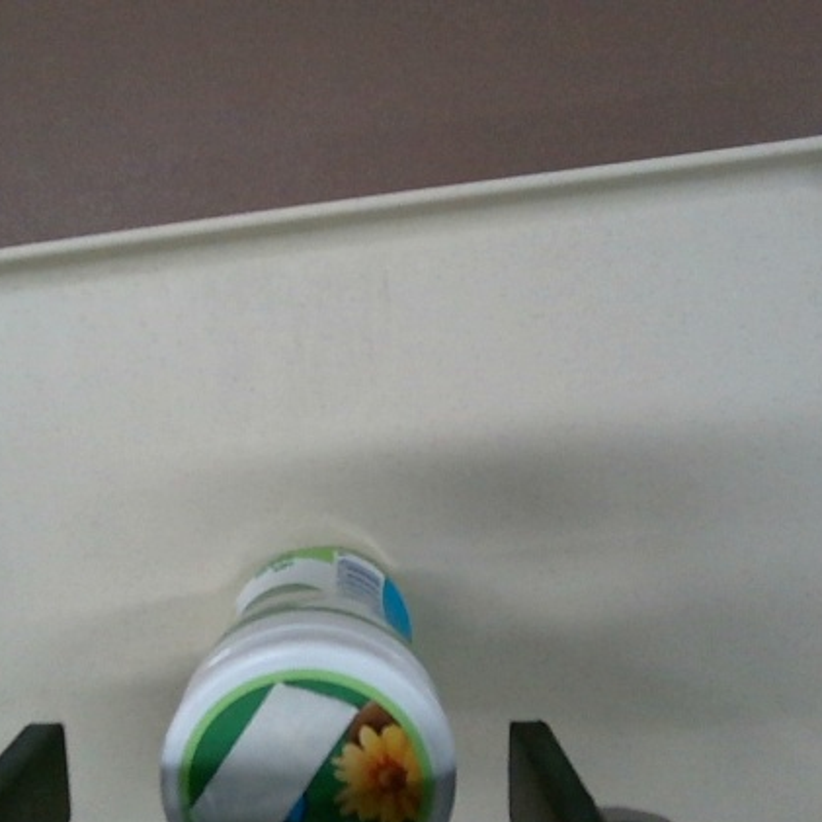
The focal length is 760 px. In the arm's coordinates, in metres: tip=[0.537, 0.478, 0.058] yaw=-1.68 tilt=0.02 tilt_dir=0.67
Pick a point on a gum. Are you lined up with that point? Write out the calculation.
Gum: at (309, 807)
Spot straight below the gripper: (291, 728)
Gap right in the picture ≈ 0.005 m
Gap up in the picture ≈ -0.007 m
Picture right, in the arm's axes = (cos(yaw), sin(yaw)) = (cos(-1.68), sin(-1.68)) = (-0.109, -0.994)
Picture up, in the arm's axes = (-sin(yaw), cos(yaw)) = (0.994, -0.109)
Move = gap right × picture right + gap up × picture up = 0.005 × (-0.109, -0.994) + (-0.007) × (0.994, -0.109) = (-0.008, -0.004) m
New position = tip + move = (0.537, 0.478) + (-0.008, -0.004) = (0.529, 0.474) m
Length of the move = √((-0.008)² + (-0.004)²) = 0.009 m
Lined up (within 0.02 m)? 0.009 < 0.02, so yes
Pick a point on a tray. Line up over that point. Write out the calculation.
Tray: at (643, 391)
Spot straight below the gripper: (291, 728)
Gap right in the picture ≈ 0.095 m
Gap up in the picture ≈ 0.067 m
Picture right, in the arm's axes = (cos(yaw), sin(yaw)) = (cos(-1.68), sin(-1.68)) = (-0.109, -0.994)
Picture up, in the arm's axes = (-sin(yaw), cos(yaw)) = (0.994, -0.109)
Move = gap right × picture right + gap up × picture up = 0.095 × (-0.109, -0.994) + 0.067 × (0.994, -0.109) = (0.056, -0.102) m
New position = tip + move = (0.537, 0.478) + (0.056, -0.102) = (0.593, 0.376) m
Length of the move = √(0.056² + (-0.102)²) = 0.116 m
Already lined up (within 0.02 m)? 0.116 ≥ 0.02, so no
